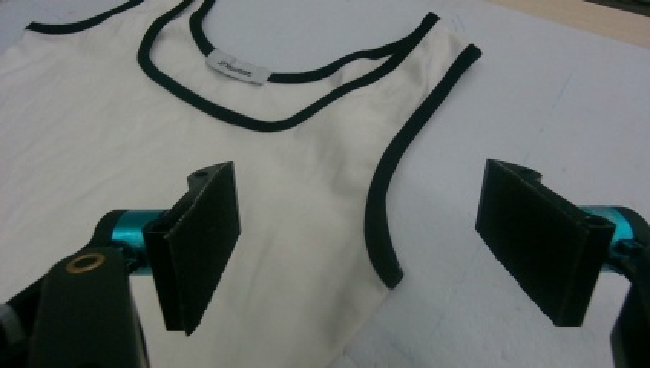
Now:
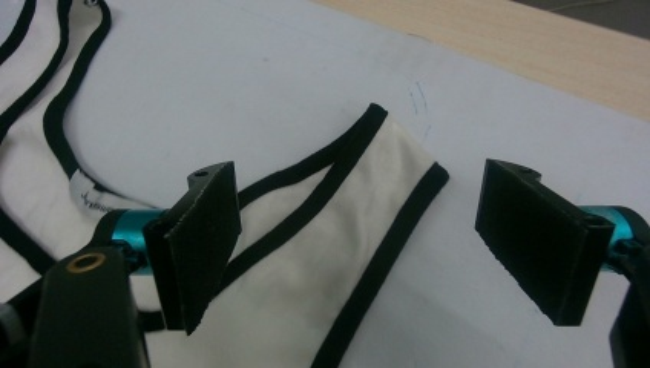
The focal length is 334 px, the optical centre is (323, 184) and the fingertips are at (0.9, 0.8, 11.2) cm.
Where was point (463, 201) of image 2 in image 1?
[486, 79]
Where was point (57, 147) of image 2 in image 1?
[197, 38]
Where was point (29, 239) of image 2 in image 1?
[180, 86]
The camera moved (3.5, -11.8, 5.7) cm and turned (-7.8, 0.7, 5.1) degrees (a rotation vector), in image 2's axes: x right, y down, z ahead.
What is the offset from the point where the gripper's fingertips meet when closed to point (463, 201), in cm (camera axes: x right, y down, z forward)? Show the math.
Same point in image 1: (486, 79)
Lens distortion: small
With the camera's turn undone = (486, 79) rotated by (7.8, -0.7, -5.1) degrees = (478, 12)
Disparity in y = 12 - 201 = -189 px
Pixels from centre = 12 - 184 = -172 px
Depth = (focal length × move down - pixels from centre × move ahead) / disparity = (334 × (-11.8) - (-172) × 5.7) / (-189) = (-3941.2 - (-980.4)) / (-189) = -2960.8 / (-189) = 15.7 cm
Right of the camera = (x - centre x) × depth / focal length = (463 - 323) × 15.7 / 334 = 6.6 cm
Down from the camera = (y - centre y) × depth / focal length = (201 - 184) × 15.7 / 334 = 0.8 cm
From the fingertips = (right, down, depth) - fingertips = (6.6, 0.8, 15.7) - (0.9, 0.8, 11.2) = (5.7, 0.0, 4.5) cm
Between the fingers? no
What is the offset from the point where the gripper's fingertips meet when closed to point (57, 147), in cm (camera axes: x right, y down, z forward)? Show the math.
Same point in image 1: (197, 38)
Lens distortion: small
With the camera's turn undone = (197, 38) rotated by (7.8, -0.7, -5.1) degrees = (168, -8)
Disparity in y = -8 - 147 = -155 px
Pixels from centre = -8 - 184 = -192 px
Depth = (focal length × move down - pixels from centre × move ahead) / disparity = (334 × (-11.8) - (-192) × 5.7) / (-155) = (-3941.2 - (-1094.4)) / (-155) = -2846.8 / (-155) = 18.4 cm
Right of the camera ≈ -14.8 cm
Down from the camera ≈ -2.1 cm
From the fingertips = (right, down, depth) - fingertips = (-14.8, -2.1, 18.4) - (0.9, 0.8, 11.2) = (-15.7, -2.9, 7.2) cm
Between the fingers? no
